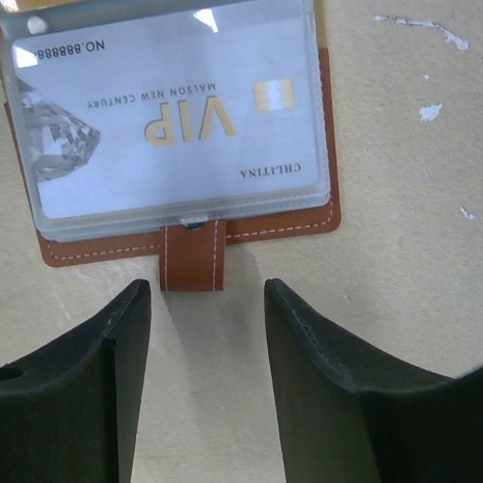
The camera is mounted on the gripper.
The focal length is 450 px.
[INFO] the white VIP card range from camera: 5.4 inches
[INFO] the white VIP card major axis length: 3.6 inches
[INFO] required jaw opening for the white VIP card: 2.3 inches
